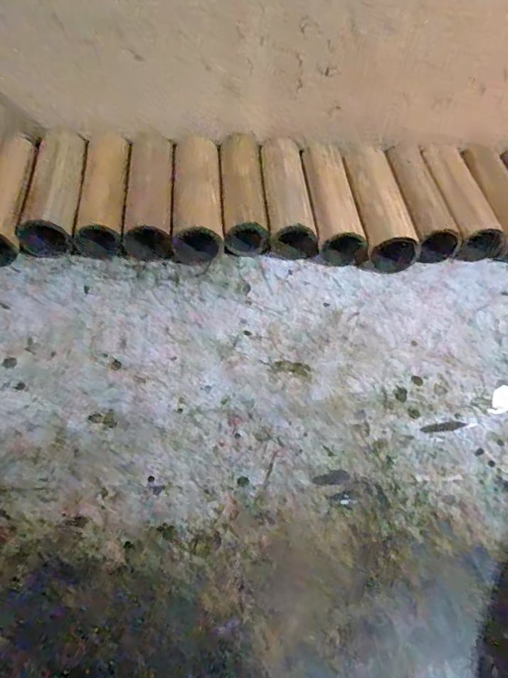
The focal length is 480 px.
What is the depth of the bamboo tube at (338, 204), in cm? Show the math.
Edge pixels: (322, 144), (343, 266)
Actual size ≈ 15.3 cm
Size in pixels = √((343 − 322)² + (266 − 144)²) = 124 px
Distance = focal length × actual size / size in pixels = 480 × 15.3 / 124 = 59.2 cm
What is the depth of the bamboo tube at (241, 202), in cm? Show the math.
Edge pixels: (239, 134), (248, 256)
Actual size ≈ 15.3 cm
Size in pixels = √((248 − 239)² + (256 − 134)²) = 122 px
Distance = focal length × actual size / size in pixels = 480 × 15.3 / 122 = 60.2 cm
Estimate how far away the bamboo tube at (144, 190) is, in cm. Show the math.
Edge pixels: (148, 135), (147, 261)
Actual size ≈ 15.2 cm
Size in pixels = √((148 − 147)² + (261 − 135)²) = 126 px
Distance = focal length × actual size / size in pixels = 480 × 15.2 / 126 = 57.9 cm
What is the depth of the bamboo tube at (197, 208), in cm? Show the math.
Edge pixels: (197, 137), (197, 264)
Actual size ≈ 15.7 cm
Size in pixels = 264 − 137 = 127 px
Distance = focal length × actual size / size in pixels = 480 × 15.7 / 127 = 59.3 cm
